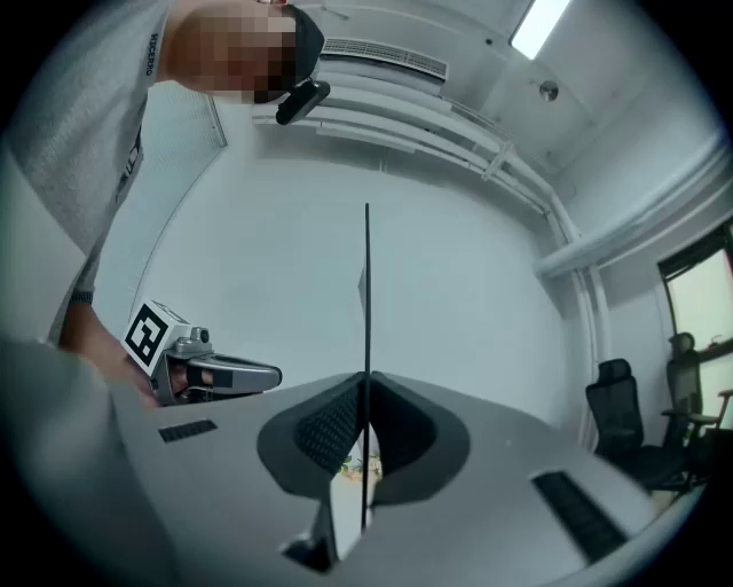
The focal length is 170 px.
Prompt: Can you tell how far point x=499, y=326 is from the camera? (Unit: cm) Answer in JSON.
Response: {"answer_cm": 100.4}

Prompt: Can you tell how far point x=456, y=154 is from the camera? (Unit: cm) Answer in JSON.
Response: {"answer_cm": 103.6}

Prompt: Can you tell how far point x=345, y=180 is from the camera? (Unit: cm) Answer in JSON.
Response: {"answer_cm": 110.6}

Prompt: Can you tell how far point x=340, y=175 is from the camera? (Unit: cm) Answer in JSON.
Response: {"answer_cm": 111.3}

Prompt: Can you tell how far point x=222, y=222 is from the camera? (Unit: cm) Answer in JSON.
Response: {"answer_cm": 84.3}

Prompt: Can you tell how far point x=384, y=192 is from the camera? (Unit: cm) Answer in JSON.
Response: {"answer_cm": 113.6}

